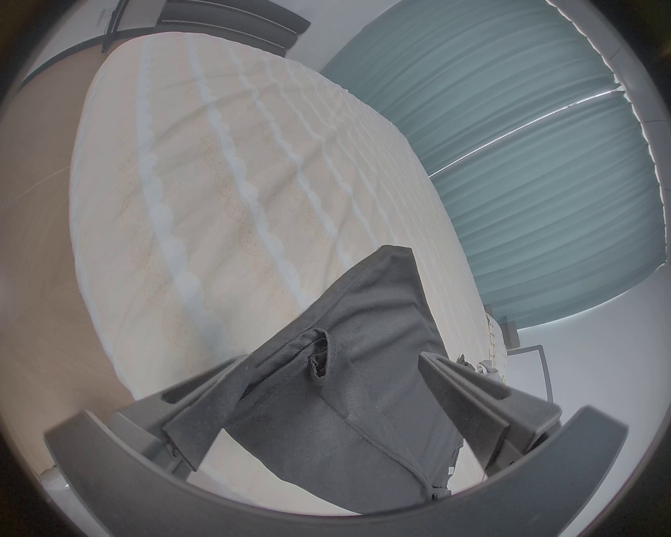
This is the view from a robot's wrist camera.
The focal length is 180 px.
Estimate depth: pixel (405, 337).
0.234 metres
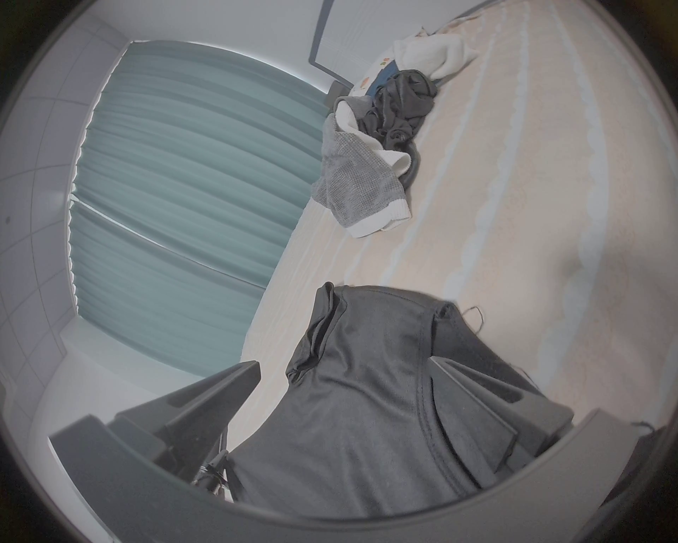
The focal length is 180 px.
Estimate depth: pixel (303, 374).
0.241 metres
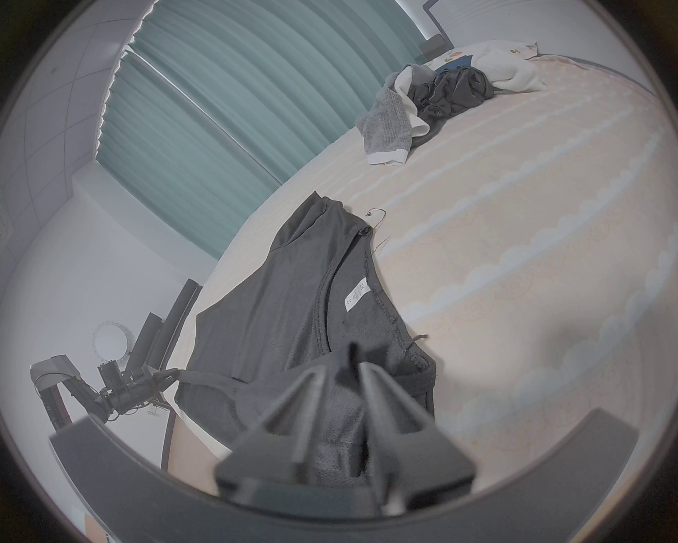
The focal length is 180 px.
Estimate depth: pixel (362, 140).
0.538 metres
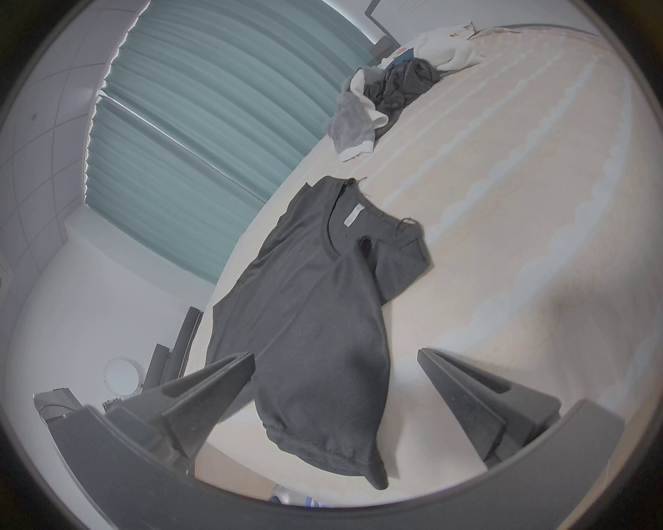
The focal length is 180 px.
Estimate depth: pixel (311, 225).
0.295 metres
